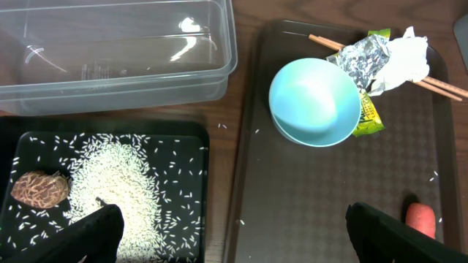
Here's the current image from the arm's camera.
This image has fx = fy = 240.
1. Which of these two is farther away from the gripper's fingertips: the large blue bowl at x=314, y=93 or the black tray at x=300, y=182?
the large blue bowl
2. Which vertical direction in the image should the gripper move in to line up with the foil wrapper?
up
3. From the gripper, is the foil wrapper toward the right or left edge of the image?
right
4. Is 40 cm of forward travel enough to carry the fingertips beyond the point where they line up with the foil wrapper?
yes
